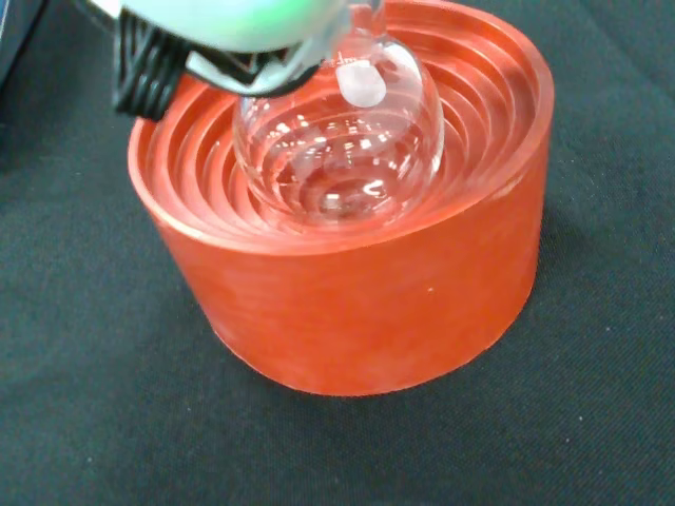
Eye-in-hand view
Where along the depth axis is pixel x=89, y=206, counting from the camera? 21.5 cm
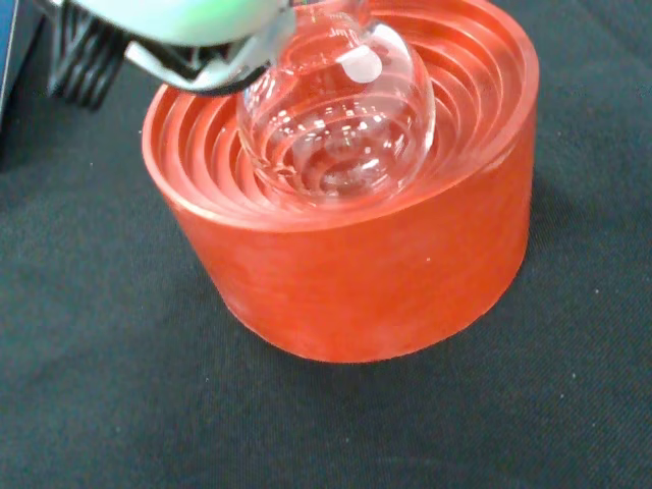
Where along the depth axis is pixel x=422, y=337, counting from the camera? 15.1 cm
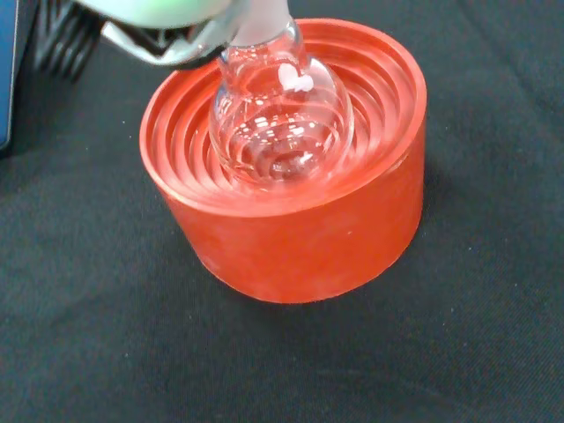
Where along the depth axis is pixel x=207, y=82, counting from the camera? 20.1 cm
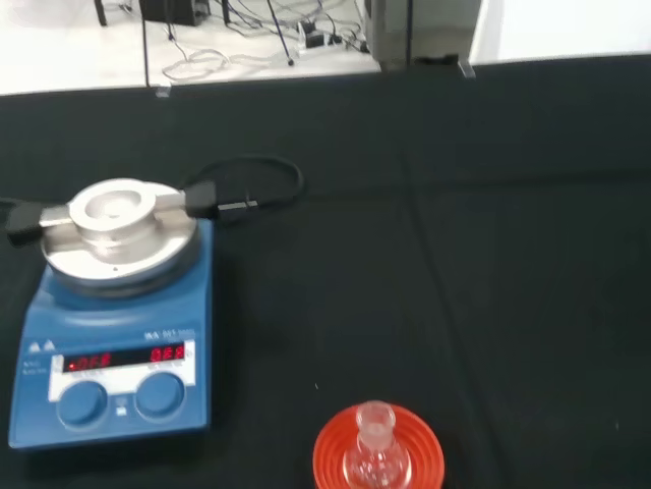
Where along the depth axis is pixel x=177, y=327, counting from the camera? 54.9 cm
